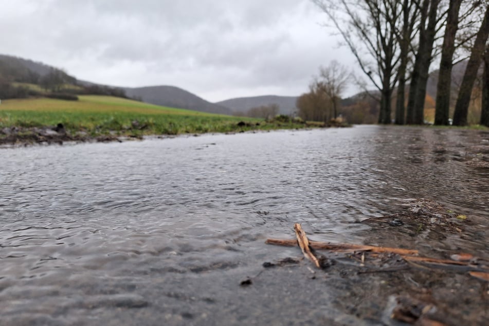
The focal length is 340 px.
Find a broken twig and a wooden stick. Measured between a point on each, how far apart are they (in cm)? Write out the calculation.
Broken twig: at (305, 245), depth ≈ 33.5 cm
Wooden stick: at (345, 247), depth ≈ 32.7 cm
Difference in the image plane ≈ 3.7 cm
Depth difference = 33.5 − 32.7 = 0.8 cm
Distance = √(difference in the image plane² + depth difference²) = √(3.7² + 0.8²) = 3.8 cm
